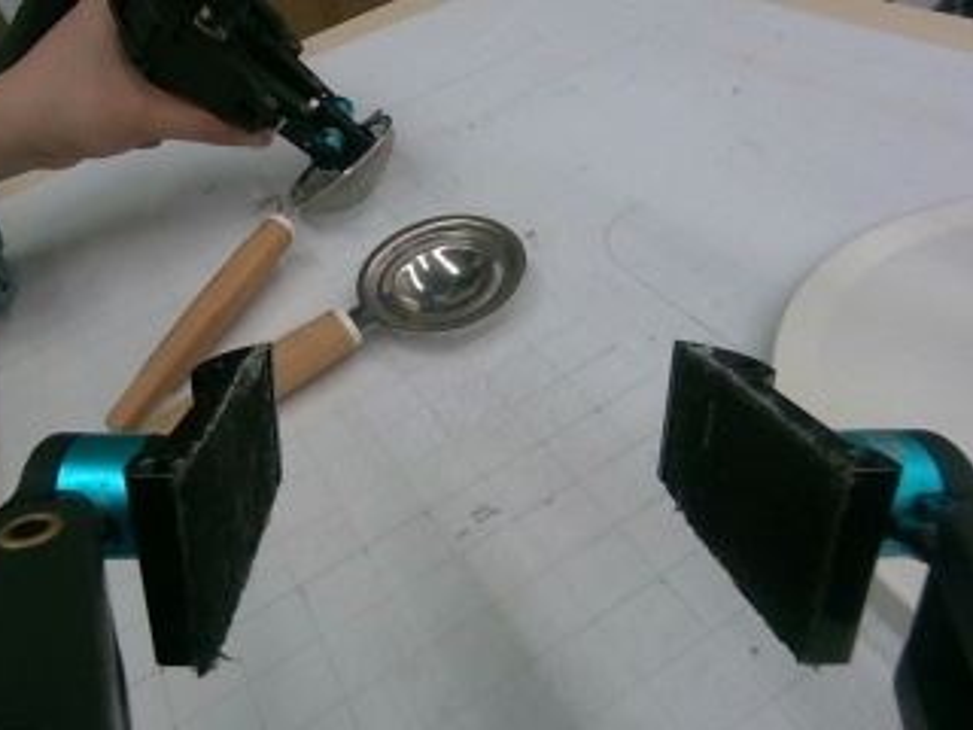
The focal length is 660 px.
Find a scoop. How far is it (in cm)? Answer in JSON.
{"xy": [442, 272], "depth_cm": 28.9}
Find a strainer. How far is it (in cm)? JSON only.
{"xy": [354, 187], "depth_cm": 35.2}
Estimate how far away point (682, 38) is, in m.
0.408
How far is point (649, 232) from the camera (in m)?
0.292
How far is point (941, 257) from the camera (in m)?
0.233
